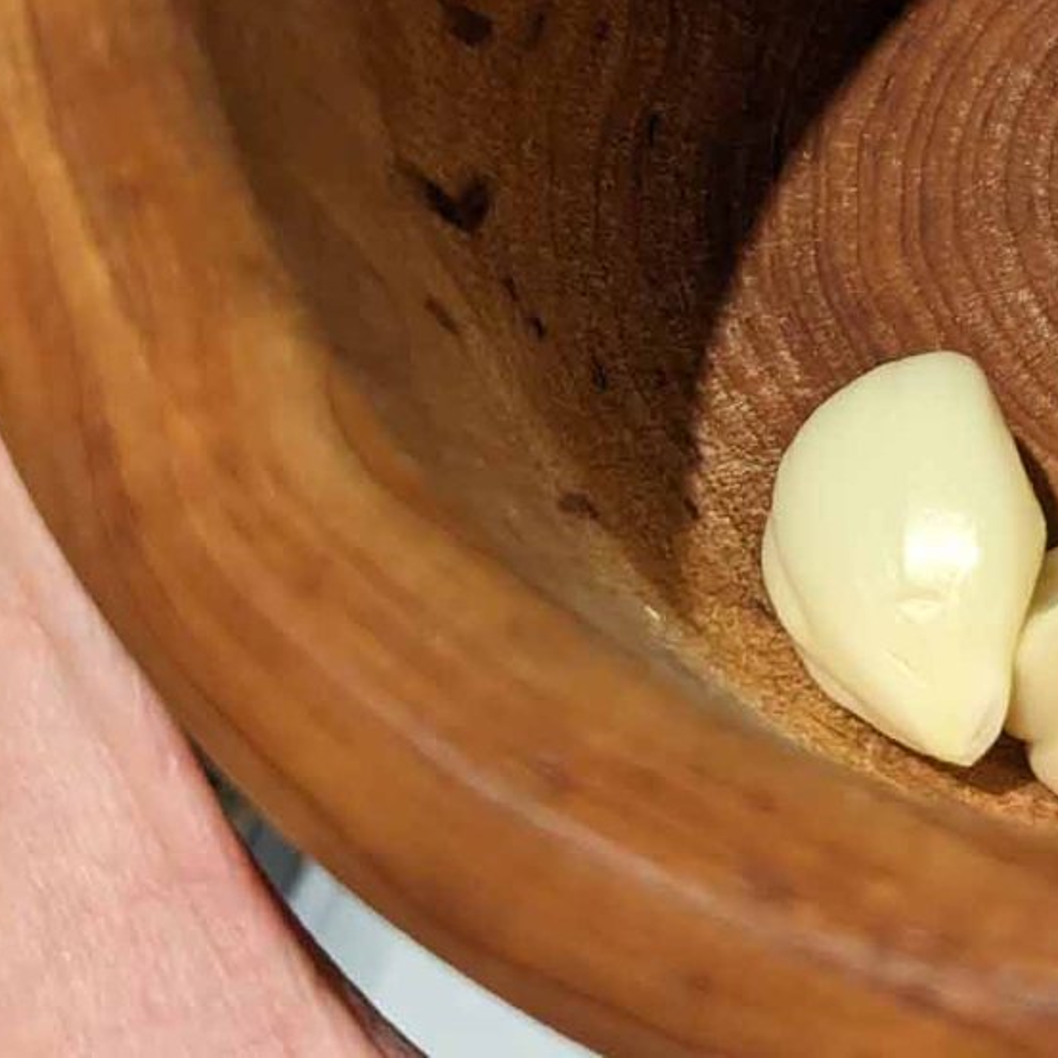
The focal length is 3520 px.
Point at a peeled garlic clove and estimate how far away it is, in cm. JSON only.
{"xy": [909, 553], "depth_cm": 22.7}
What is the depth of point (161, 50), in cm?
19.6
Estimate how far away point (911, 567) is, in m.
0.226
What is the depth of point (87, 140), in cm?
19.3
